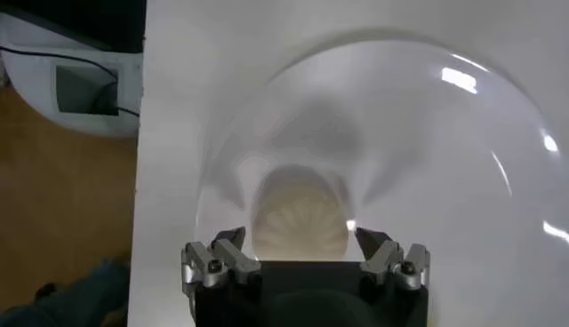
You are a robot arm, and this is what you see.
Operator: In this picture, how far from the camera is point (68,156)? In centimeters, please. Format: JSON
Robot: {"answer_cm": 103.1}
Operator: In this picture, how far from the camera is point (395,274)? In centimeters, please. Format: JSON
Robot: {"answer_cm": 15.5}
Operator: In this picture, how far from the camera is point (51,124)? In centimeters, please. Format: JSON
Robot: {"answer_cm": 102.7}
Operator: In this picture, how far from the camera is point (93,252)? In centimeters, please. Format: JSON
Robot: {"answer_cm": 103.5}
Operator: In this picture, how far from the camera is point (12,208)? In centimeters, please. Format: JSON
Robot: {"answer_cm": 103.7}
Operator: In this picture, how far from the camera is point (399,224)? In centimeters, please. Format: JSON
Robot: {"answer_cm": 26.0}
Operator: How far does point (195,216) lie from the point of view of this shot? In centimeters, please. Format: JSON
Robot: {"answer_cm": 26.2}
